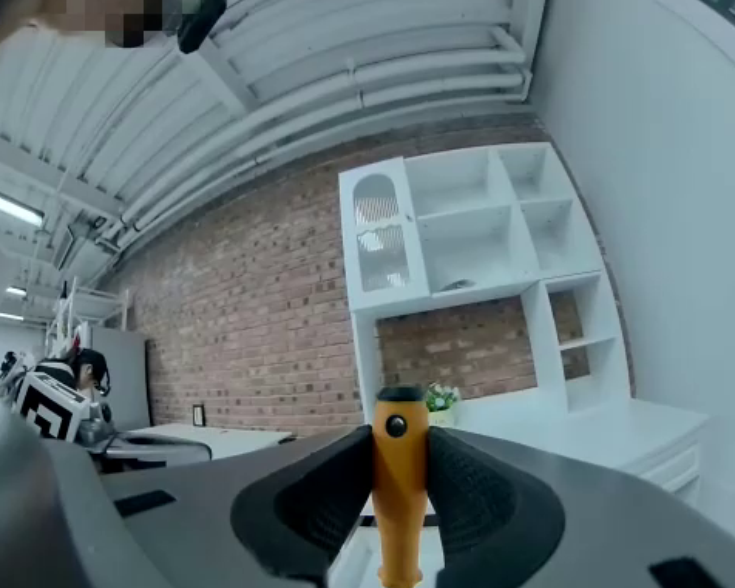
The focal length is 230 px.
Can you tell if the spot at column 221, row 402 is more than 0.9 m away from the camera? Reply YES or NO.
YES

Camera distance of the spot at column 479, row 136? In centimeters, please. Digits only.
125.6

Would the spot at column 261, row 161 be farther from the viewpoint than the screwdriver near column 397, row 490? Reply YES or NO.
YES

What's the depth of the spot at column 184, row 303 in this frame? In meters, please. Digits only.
1.654

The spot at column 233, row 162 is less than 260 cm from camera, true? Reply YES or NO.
YES

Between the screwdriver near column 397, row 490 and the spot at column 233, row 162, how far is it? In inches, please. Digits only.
81.3

